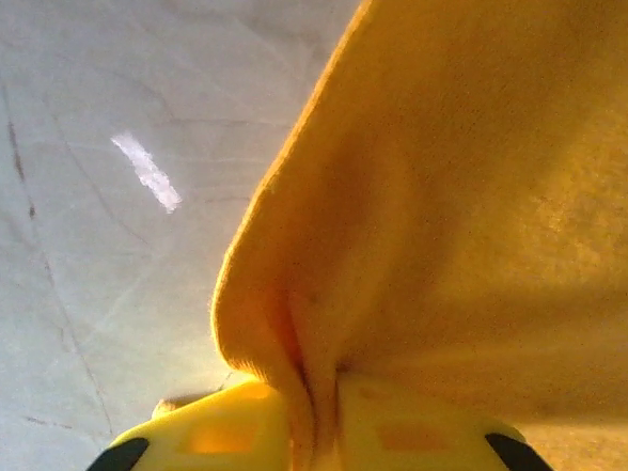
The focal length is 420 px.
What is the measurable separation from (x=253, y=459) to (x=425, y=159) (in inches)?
2.08

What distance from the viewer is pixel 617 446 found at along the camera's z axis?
9.3 centimetres

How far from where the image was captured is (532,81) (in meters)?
0.064

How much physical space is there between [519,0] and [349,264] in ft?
0.157

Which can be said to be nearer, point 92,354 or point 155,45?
point 155,45

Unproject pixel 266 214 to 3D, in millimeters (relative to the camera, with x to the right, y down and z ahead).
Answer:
(-8, -4, 71)

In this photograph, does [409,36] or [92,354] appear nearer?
[409,36]

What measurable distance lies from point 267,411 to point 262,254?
0.087 feet

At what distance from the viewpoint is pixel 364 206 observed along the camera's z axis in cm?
7.3

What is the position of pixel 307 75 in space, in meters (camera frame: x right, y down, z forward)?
(-0.001, -0.024, 0.062)

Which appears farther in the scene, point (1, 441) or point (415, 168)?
point (1, 441)

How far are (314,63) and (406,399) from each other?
0.192ft

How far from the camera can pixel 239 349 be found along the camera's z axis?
7.8 cm

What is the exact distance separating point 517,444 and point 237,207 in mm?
57

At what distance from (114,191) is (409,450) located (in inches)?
2.50

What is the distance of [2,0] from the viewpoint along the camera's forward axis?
6.0 cm

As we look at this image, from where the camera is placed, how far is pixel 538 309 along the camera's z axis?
0.260 feet

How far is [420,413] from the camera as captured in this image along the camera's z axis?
0.071 m

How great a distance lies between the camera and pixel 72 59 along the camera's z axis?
0.063 m

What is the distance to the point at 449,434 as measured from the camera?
6.5 cm

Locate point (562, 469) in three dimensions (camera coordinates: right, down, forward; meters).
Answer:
(0.058, 0.055, 0.097)
